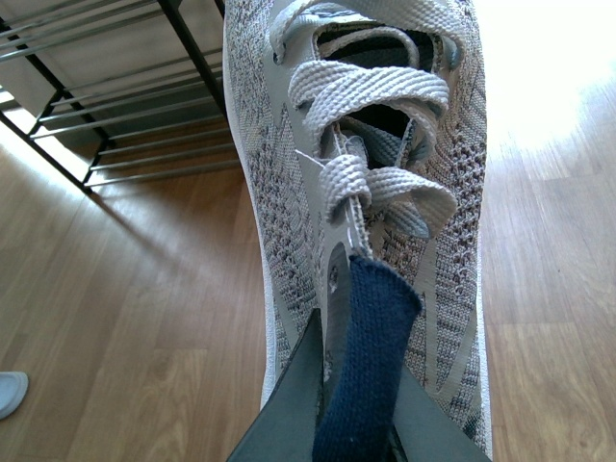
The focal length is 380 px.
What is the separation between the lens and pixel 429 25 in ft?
0.315

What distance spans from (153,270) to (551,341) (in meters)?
0.699

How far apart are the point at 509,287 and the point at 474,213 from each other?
0.513m

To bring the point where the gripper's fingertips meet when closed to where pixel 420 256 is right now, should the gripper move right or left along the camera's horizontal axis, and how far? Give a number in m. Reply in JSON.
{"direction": "right", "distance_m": 0.022}

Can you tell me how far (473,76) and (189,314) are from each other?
26.02 inches

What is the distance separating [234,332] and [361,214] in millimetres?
606

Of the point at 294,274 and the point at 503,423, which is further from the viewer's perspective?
the point at 503,423

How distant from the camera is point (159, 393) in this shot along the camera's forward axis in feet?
2.026

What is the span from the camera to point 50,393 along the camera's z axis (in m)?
0.679

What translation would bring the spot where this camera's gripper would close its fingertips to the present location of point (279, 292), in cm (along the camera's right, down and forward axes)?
(-1.7, -0.5, 1.8)

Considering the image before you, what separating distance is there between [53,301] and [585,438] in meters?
0.946

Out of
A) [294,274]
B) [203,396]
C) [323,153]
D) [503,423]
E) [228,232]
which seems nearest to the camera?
[323,153]

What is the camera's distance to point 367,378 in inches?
2.49

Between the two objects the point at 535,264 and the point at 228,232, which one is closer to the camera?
the point at 535,264

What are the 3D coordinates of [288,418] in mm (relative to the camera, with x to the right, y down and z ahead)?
(-3, 29, 61)

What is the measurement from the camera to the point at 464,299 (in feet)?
0.354

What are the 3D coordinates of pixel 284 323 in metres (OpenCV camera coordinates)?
(-0.007, 0.027, 0.115)

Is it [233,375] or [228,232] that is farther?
[228,232]

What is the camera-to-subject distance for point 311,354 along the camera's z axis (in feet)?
0.239

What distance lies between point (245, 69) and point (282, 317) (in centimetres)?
8.3

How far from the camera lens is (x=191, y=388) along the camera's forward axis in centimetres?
60.4

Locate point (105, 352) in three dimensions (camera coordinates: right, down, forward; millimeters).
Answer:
(-371, 214, 696)

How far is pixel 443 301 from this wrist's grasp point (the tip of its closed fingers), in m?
0.030

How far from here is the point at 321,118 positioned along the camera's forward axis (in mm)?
81

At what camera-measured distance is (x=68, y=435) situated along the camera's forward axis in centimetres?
62.4

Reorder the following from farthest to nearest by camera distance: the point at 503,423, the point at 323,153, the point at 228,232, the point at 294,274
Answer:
the point at 228,232, the point at 503,423, the point at 294,274, the point at 323,153

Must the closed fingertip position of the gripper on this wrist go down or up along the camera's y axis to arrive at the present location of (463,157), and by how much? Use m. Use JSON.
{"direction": "up", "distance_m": 0.046}
